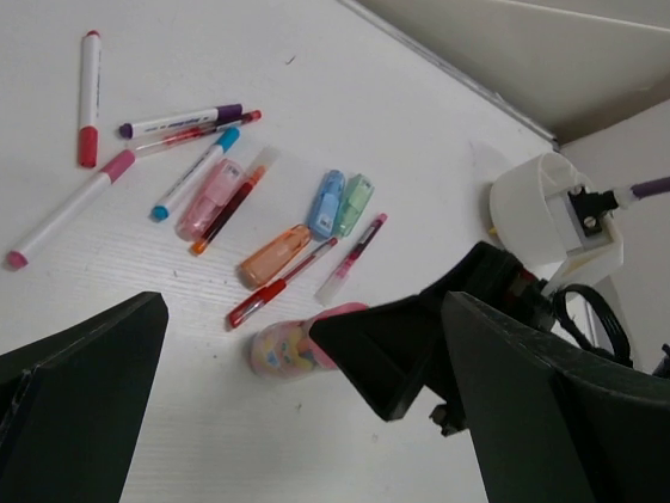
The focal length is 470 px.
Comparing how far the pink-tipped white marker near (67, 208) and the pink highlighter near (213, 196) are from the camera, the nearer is the pink-tipped white marker.
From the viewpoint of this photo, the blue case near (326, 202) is 47.4 cm away.
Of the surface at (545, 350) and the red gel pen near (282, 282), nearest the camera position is the surface at (545, 350).
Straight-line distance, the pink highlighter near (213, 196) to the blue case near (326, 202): 12.3 cm.
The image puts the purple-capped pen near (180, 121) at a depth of 40.4 cm.
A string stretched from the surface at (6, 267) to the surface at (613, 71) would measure 92.7 cm.
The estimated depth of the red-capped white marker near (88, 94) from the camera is 35.8 cm.
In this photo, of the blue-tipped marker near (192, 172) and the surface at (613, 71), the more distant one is the surface at (613, 71).
